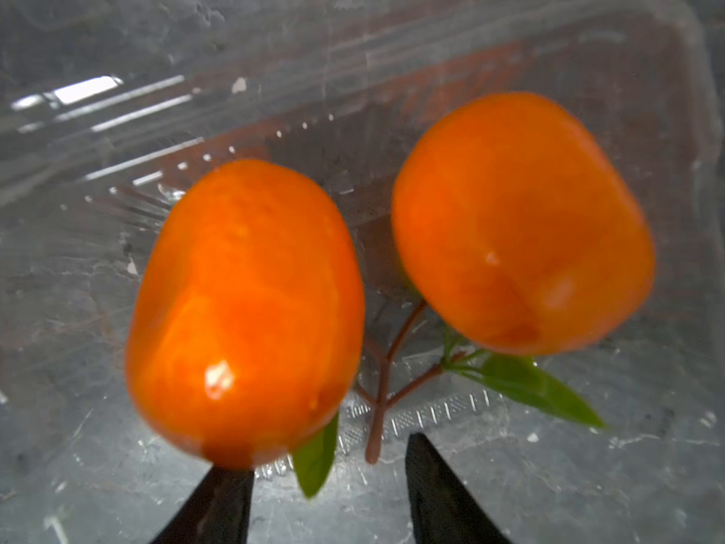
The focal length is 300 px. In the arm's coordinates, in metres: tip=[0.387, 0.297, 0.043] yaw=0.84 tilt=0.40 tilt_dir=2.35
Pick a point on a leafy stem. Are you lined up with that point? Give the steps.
Leafy stem: pixel (376, 429)
Where the gripper would land: (335, 401)
Error right in the picture ≈ 0.017 m
Error up in the picture ≈ -0.012 m
Picture right, in the arm's axes = (cos(yaw), sin(yaw)) = (cos(0.84), sin(0.84)) = (0.667, 0.745)
Picture up, in the arm's axes = (-sin(yaw), cos(yaw)) = (-0.745, 0.667)
Move = error right × picture right + error up × picture up = 0.017 × (0.667, 0.745) + (-0.012) × (-0.745, 0.667) = (0.020, 0.005) m
New position = tip + move = (0.387, 0.297) + (0.020, 0.005) = (0.407, 0.302) m
Distance to move = √(0.020² + 0.005²) = 0.021 m
Lined up (within 0.02 m)? 0.021 ≥ 0.02, so no
